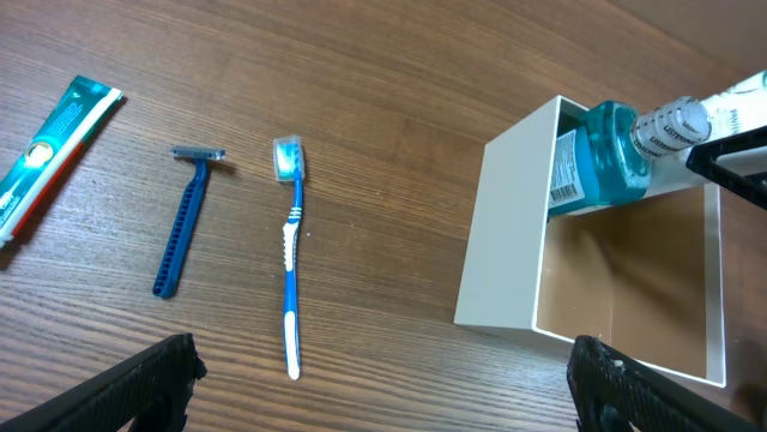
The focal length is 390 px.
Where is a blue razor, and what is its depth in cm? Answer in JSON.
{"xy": [200, 155], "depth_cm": 29.1}
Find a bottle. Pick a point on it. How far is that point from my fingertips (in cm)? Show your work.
Where the fingertips would meet: at (380, 355), depth ≈ 9.5 cm
Bottle: at (608, 150), depth ≈ 27.5 cm
Ahead = object depth - fingertip depth = 27.5 - 9.5 = 18.0 cm
Right of the fingertips ≈ 16.0 cm
Down from the fingertips ≈ -8.1 cm
Total distance = sqrt(ahead^2 + right^2 + down^2) = sqrt(18.0^2 + 16.0^2 + (-8.1)^2) = 25.4 cm
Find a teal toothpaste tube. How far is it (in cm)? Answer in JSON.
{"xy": [89, 97], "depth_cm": 27.8}
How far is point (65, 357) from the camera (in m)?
0.248
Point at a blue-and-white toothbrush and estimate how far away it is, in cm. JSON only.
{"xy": [289, 154], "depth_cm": 31.3}
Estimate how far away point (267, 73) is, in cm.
33.6
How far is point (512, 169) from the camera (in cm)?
33.1
